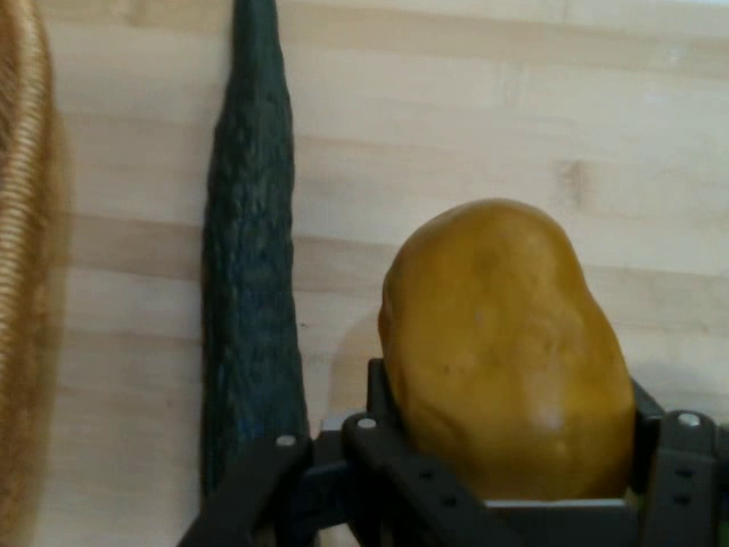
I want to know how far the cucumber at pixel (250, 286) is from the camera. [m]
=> 0.24 m.
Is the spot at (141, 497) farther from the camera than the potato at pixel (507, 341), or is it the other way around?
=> The spot at (141, 497).
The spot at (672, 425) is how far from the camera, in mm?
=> 135 mm.
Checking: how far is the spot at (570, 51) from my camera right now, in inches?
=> 13 in.
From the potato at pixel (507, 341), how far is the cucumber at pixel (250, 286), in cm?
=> 13 cm.
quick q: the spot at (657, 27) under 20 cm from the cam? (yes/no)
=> No.
